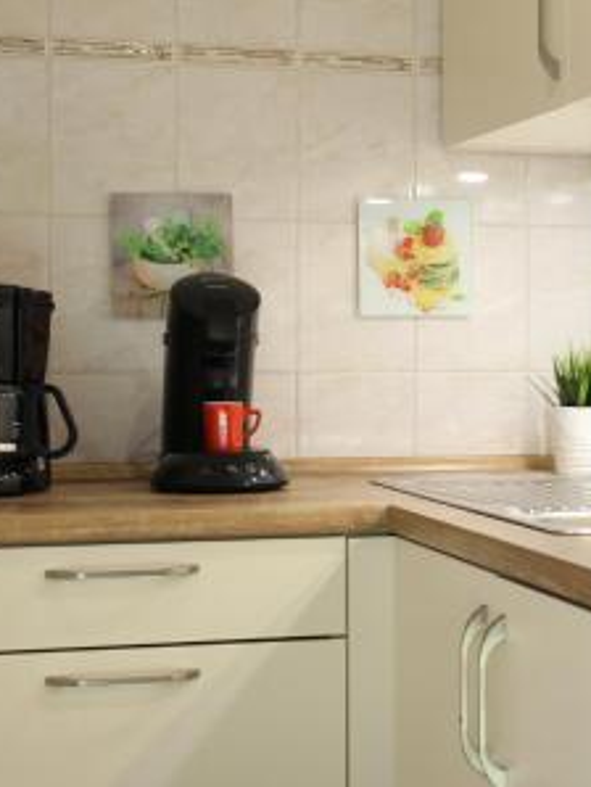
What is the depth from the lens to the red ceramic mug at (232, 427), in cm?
271.9
